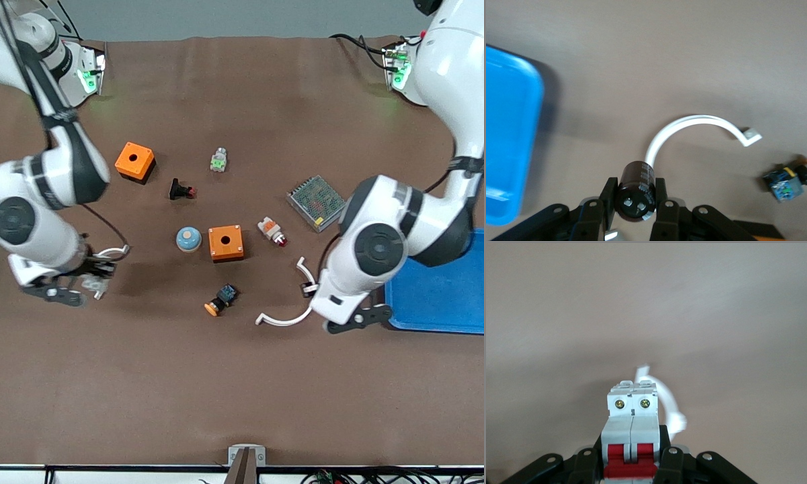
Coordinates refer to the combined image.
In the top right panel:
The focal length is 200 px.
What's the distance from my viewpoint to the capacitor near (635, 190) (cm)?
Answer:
13.8 cm
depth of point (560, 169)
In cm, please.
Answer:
31.2 cm
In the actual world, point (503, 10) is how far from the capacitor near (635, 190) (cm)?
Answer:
29.3 cm
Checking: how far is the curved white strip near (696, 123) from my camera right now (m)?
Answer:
0.269 m
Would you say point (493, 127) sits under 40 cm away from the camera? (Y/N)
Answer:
Y
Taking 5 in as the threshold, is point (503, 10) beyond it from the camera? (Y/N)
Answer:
Y
